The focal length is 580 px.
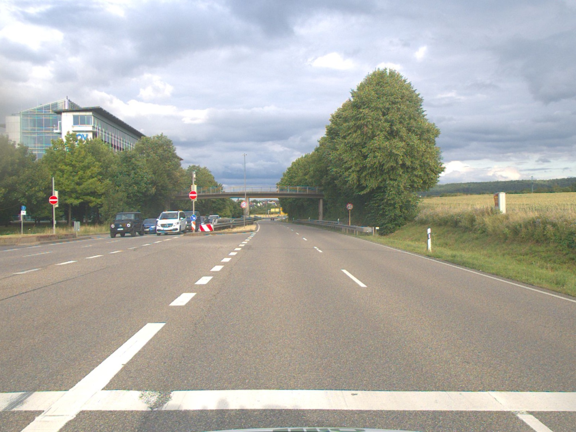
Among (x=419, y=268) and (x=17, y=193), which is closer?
(x=419, y=268)

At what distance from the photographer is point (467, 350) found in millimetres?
6760

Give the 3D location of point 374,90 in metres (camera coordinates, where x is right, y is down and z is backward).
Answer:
(7.39, -10.17, -49.32)

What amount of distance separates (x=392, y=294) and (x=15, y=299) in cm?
706

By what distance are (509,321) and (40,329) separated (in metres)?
6.62

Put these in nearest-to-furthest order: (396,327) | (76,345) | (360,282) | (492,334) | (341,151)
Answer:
(76,345)
(492,334)
(396,327)
(360,282)
(341,151)

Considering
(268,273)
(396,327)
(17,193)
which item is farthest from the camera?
(17,193)

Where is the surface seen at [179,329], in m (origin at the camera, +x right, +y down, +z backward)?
(-1.45, 1.45, -7.75)

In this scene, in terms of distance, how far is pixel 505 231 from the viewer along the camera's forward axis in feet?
83.1

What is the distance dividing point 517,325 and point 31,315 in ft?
23.6

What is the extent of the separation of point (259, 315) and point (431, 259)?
1300 centimetres

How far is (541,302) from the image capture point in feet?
34.4

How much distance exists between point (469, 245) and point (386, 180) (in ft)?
61.4

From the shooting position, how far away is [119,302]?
10154 millimetres

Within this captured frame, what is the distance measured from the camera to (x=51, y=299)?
34.5ft

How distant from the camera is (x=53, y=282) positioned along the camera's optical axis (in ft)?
43.6

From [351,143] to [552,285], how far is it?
3500cm

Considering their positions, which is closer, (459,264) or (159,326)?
(159,326)

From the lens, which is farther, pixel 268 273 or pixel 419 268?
pixel 419 268

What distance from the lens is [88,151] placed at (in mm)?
79760

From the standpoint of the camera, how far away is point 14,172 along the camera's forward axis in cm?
5733

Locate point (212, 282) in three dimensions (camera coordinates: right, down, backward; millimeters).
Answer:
(-1700, 1428, -13207)

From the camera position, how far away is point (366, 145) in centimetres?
4688
